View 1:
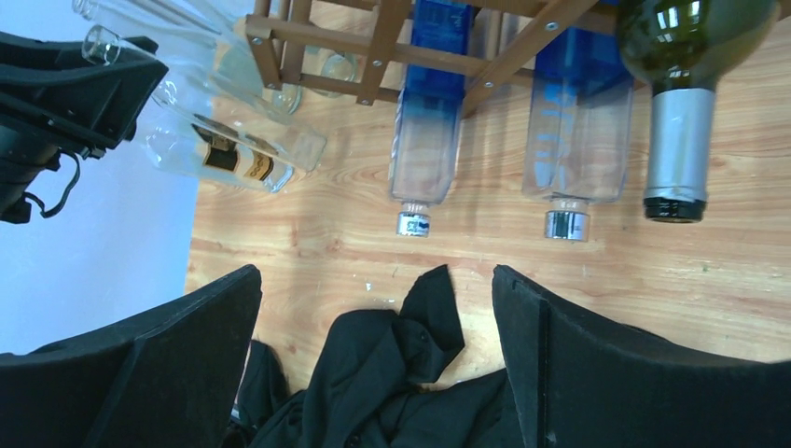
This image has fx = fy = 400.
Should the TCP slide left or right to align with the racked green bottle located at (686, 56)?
right

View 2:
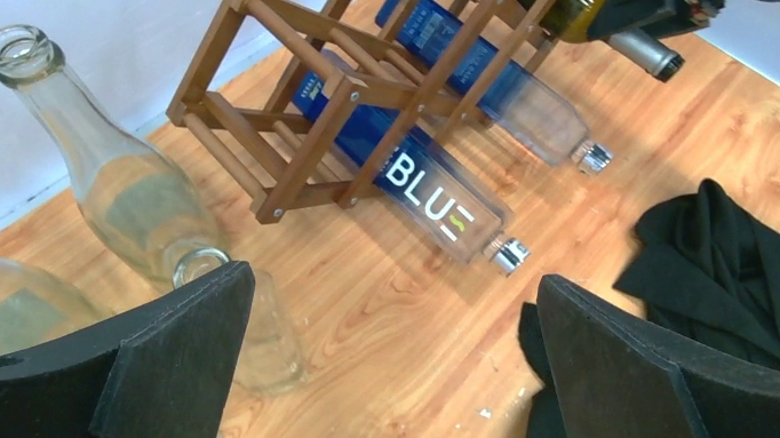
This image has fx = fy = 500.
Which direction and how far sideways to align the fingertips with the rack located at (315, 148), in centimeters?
left: 5.7 centimeters

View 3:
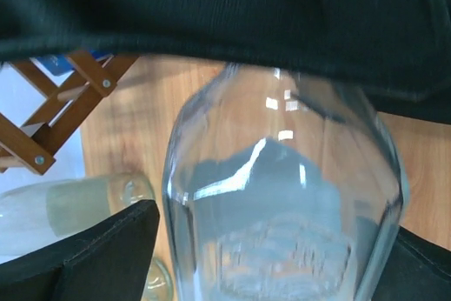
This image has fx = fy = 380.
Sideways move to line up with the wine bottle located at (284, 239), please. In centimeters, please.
right: 0.8 centimeters

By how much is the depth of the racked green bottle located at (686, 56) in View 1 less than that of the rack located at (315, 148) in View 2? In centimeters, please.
13.1 centimeters

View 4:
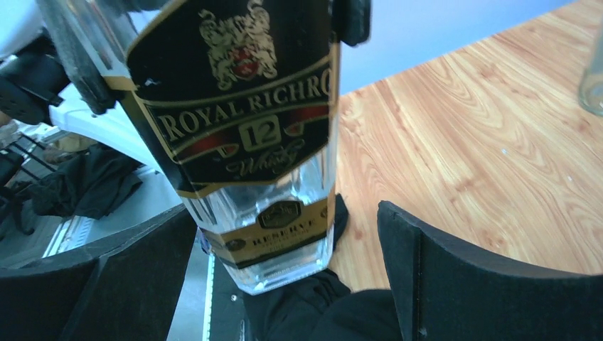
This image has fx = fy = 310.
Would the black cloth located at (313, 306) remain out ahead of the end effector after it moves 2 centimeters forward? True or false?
true

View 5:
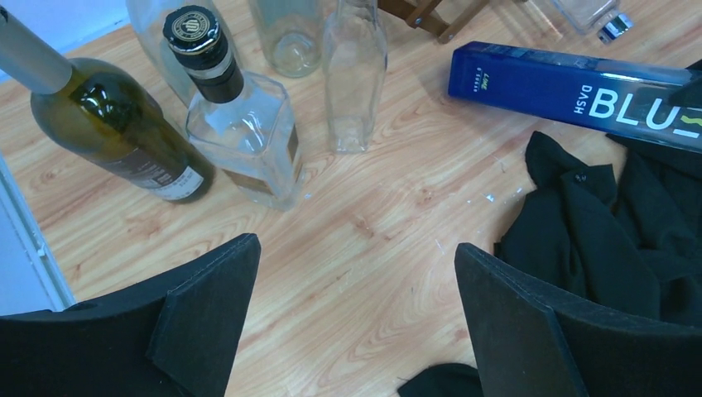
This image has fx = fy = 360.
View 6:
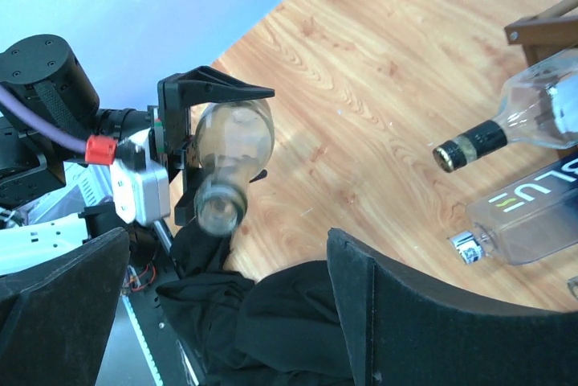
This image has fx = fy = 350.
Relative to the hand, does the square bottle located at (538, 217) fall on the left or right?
right

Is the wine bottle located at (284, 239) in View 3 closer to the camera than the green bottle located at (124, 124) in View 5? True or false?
true

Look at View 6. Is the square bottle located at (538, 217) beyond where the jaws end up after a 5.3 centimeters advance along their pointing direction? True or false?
true

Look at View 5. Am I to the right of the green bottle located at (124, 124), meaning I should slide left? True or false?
true

